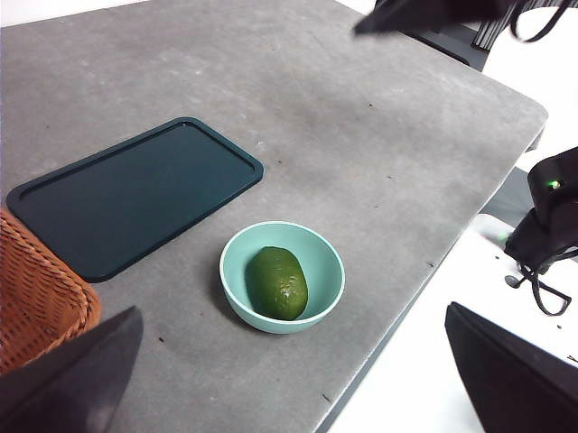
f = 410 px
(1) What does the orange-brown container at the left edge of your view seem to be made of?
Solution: Woven wicker-like material
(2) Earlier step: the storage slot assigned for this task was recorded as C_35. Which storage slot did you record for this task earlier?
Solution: The storage slot recorded earlier was C_35.
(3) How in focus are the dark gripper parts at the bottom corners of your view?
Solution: Blurry and out of focus
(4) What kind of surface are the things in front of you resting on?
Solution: A grey tabletop
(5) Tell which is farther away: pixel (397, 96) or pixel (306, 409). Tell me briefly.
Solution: Comparing pixel (306, 409) and pixel (397, 96), the more distant object is pixel (397, 96).
